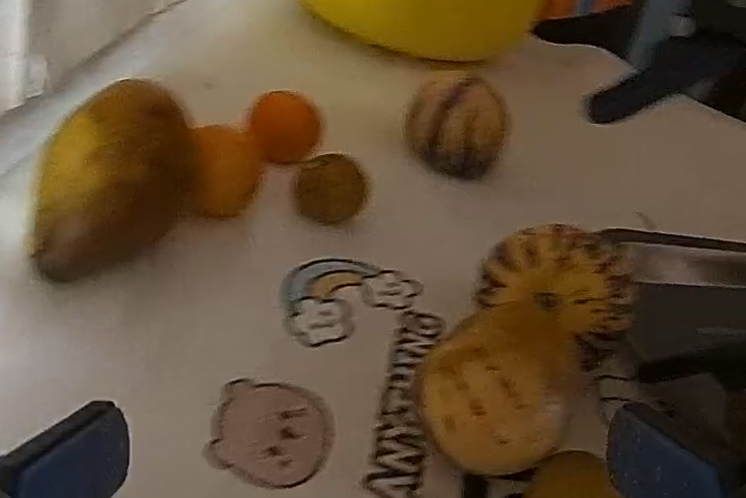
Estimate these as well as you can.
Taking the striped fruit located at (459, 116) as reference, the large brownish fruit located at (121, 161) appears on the left side in the photo.
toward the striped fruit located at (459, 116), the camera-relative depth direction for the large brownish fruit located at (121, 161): farther
